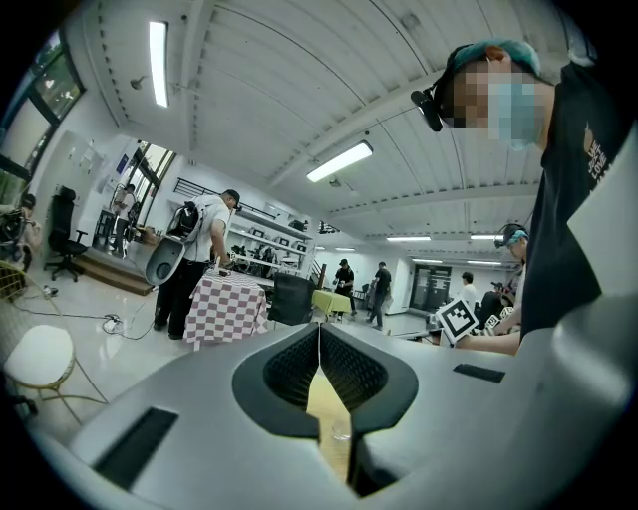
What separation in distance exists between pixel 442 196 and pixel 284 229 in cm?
336.1

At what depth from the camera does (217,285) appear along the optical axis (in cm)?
119.4

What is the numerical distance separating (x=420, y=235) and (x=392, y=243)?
1121 millimetres

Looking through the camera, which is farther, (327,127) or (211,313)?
(327,127)

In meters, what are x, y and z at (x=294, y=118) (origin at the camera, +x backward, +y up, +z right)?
(-1.660, 1.869, -0.363)

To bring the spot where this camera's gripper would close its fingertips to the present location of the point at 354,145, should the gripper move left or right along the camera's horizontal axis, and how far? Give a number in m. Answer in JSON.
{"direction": "right", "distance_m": 0.402}

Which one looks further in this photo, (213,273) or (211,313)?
(213,273)

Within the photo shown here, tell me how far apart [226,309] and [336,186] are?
237.3 centimetres

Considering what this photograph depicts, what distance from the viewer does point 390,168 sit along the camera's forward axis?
2.240 metres

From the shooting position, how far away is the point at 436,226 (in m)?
3.548

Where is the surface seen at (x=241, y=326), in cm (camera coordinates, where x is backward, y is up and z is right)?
(-132.5, -74.3, -79.4)

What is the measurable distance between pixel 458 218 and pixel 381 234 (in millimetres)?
2573

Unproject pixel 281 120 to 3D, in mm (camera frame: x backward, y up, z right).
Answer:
(-1716, 1912, -563)

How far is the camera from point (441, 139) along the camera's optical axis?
1365 millimetres

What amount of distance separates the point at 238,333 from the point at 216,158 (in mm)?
3538

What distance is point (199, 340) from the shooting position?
3.518 feet

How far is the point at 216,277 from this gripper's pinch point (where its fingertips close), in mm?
1678

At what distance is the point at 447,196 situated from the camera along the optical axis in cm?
223.1

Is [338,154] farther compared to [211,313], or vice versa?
[338,154]

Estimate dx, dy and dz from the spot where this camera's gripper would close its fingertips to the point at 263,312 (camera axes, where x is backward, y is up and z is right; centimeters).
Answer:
(-129.8, -55.1, -58.4)

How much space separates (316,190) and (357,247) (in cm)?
300.2

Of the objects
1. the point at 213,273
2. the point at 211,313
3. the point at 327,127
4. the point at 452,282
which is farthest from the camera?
the point at 452,282

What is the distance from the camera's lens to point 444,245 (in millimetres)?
4314

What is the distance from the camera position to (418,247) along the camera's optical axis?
505.8cm

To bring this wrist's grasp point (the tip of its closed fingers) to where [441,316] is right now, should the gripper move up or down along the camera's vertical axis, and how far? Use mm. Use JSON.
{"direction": "down", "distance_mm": 66}

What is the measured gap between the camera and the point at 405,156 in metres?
1.885

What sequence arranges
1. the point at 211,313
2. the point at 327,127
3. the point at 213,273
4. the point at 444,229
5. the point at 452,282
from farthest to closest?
the point at 452,282 > the point at 444,229 > the point at 327,127 > the point at 213,273 > the point at 211,313
